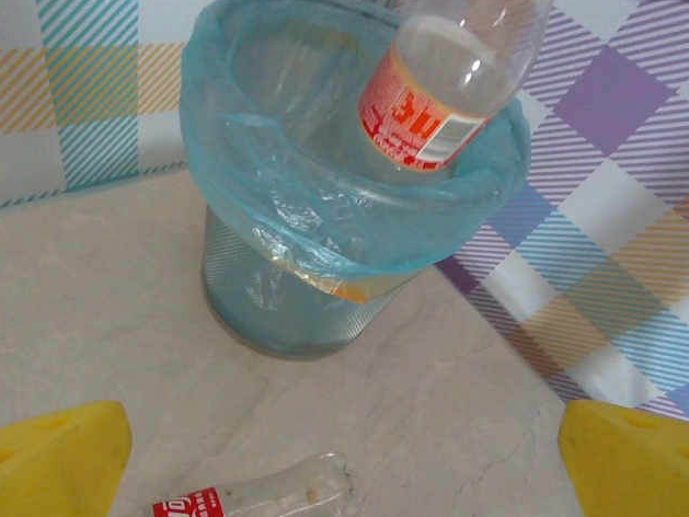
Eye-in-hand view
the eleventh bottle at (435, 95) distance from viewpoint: 19.0 cm.
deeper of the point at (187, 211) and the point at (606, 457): The point at (187, 211).
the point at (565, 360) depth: 63.2 cm.
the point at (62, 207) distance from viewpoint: 48.5 cm.
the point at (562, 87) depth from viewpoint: 51.4 cm.
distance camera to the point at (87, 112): 46.5 cm.
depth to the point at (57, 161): 48.3 cm.
